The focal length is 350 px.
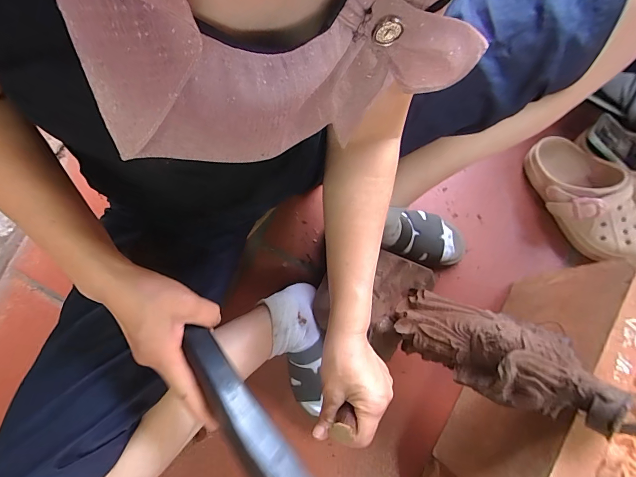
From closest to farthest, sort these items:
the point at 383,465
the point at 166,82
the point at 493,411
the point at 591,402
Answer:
the point at 166,82
the point at 591,402
the point at 493,411
the point at 383,465

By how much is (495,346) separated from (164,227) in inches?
15.14

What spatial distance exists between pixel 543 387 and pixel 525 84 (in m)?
0.299

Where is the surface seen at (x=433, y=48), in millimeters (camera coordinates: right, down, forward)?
(70, -117, 230)

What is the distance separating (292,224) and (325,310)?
0.211m

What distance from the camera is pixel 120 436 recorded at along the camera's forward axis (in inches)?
12.21

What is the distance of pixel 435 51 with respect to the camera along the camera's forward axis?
232 millimetres

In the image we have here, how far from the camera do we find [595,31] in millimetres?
345

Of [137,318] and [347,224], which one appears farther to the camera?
[347,224]

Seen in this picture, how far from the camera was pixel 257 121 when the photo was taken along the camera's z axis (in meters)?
0.191

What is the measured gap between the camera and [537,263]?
62.3 centimetres

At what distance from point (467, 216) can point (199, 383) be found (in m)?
0.552

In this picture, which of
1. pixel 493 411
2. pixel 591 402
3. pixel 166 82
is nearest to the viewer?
pixel 166 82

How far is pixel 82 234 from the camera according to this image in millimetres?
272

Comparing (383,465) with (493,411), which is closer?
(493,411)

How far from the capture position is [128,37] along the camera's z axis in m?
0.136

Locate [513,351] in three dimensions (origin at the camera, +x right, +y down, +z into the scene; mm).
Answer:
(204, 121, 379)

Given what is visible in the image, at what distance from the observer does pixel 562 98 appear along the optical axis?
0.407 m

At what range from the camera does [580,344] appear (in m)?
0.405

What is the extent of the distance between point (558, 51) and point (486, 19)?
0.073 m

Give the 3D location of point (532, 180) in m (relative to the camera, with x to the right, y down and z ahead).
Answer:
(0.377, -0.100, 0.658)

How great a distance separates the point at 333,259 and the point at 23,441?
322 millimetres

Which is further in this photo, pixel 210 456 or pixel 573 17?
pixel 210 456
